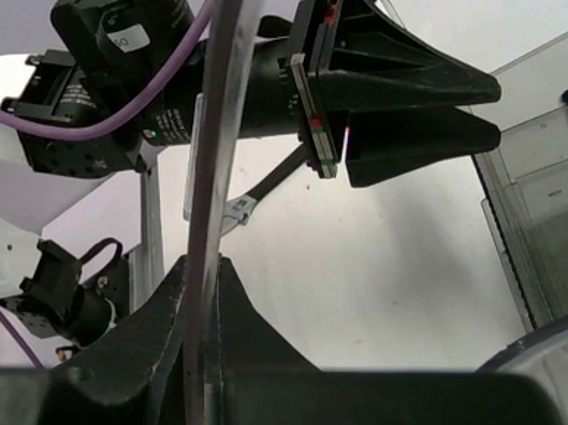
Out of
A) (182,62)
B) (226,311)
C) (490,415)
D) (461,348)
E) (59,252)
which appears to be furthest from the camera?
(59,252)

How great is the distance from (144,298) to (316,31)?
0.469 m

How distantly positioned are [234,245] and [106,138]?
0.321 m

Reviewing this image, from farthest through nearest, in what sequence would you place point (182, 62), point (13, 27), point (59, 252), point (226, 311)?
1. point (13, 27)
2. point (59, 252)
3. point (182, 62)
4. point (226, 311)

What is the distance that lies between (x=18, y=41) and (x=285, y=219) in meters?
0.440

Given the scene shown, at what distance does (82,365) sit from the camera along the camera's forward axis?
0.076 m

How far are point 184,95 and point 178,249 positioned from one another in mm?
393

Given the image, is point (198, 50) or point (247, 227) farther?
point (247, 227)

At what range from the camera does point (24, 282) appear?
56.4cm

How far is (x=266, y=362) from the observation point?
0.267 feet

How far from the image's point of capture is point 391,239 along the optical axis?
529 millimetres

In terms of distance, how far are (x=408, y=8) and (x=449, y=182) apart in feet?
0.953

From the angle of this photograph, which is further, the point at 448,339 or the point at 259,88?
the point at 448,339

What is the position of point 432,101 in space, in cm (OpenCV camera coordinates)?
(6.7, -5.1, 27.1)

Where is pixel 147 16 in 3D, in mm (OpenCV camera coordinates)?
(-70, -100, 288)

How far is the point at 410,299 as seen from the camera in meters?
0.484

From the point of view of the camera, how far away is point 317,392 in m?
0.034

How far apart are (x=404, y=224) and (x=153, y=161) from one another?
459 mm

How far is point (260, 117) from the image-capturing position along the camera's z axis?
32.7 centimetres

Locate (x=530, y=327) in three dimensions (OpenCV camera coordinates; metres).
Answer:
(0.171, 0.080, 0.418)

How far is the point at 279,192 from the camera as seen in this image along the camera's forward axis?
2.150 feet

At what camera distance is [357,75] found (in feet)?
0.900

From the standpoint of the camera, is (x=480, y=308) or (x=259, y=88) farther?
(x=480, y=308)
